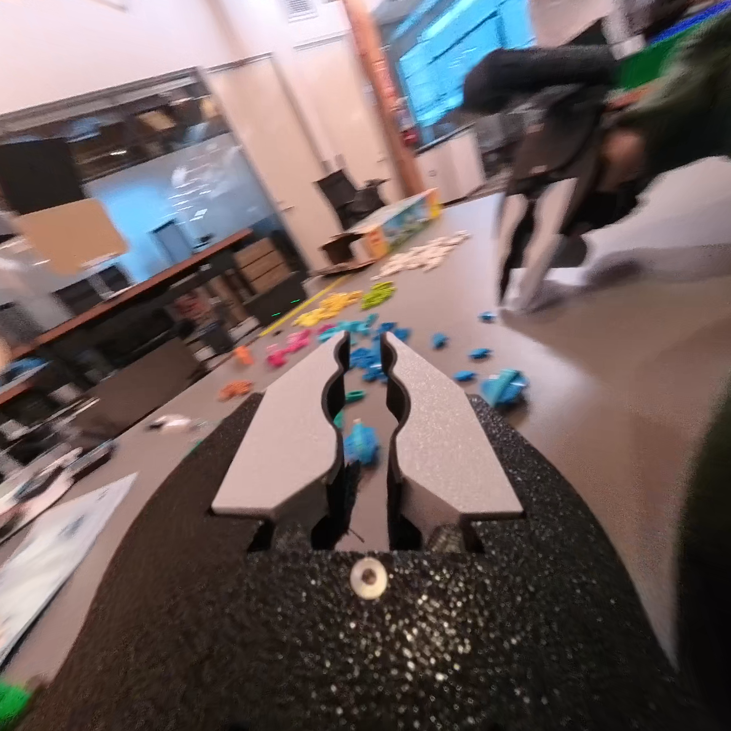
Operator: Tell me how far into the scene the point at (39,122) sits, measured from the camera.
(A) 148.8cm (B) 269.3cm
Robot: B
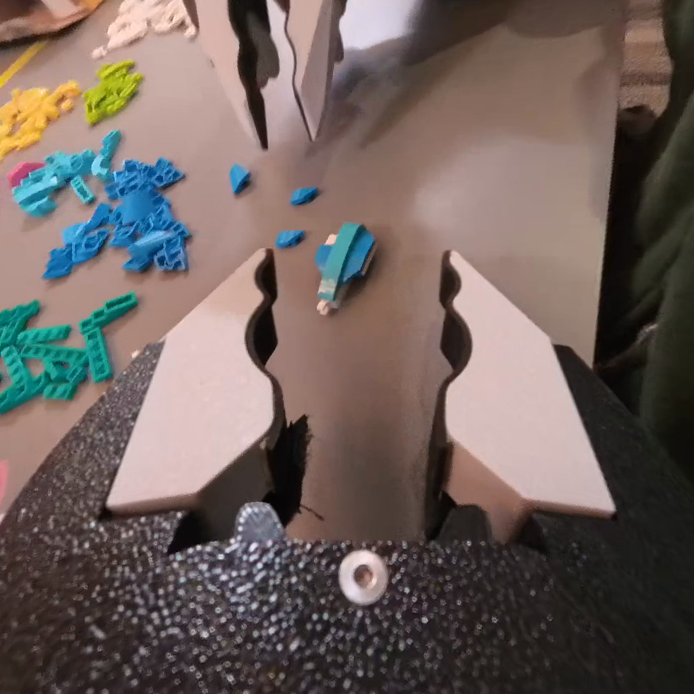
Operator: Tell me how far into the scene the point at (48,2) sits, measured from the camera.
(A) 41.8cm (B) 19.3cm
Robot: A
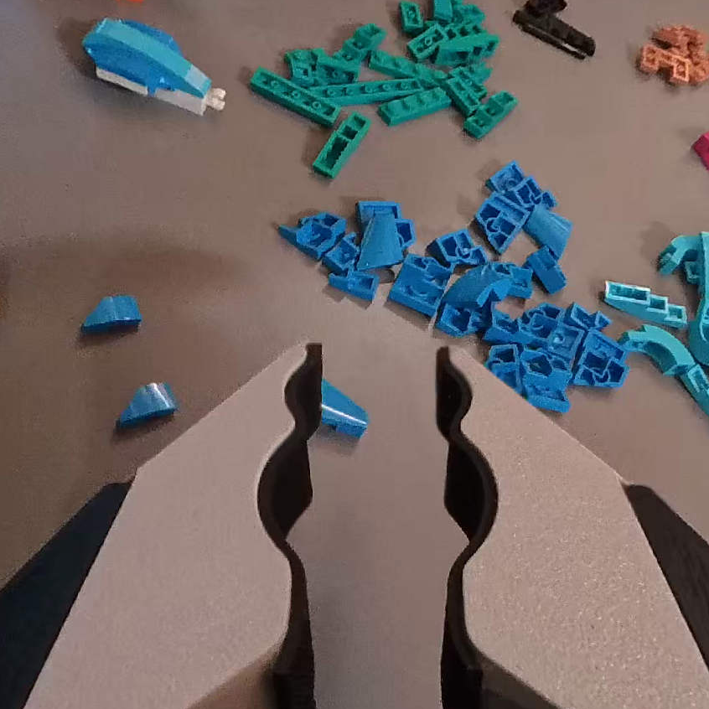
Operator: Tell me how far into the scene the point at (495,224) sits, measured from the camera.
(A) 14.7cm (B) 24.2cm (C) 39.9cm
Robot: B
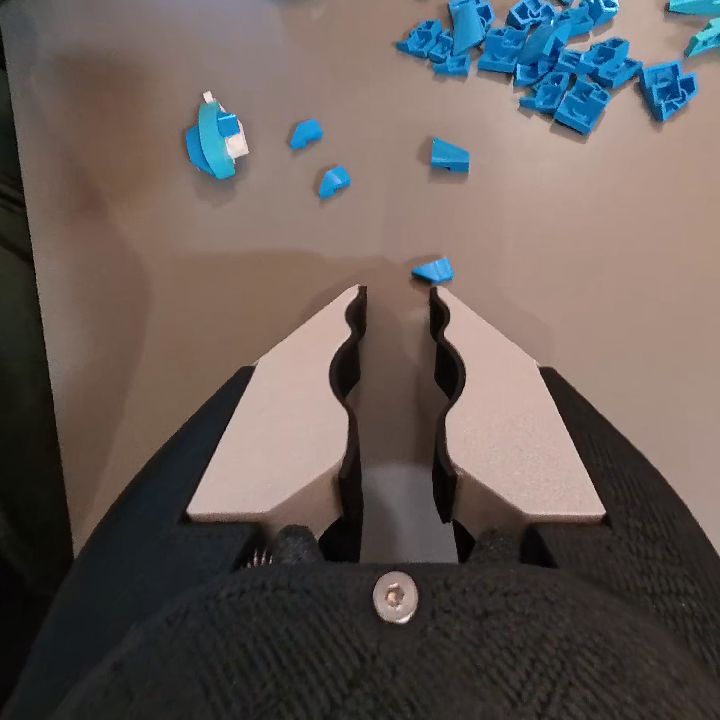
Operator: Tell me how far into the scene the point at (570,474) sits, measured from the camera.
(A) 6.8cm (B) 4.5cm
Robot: A
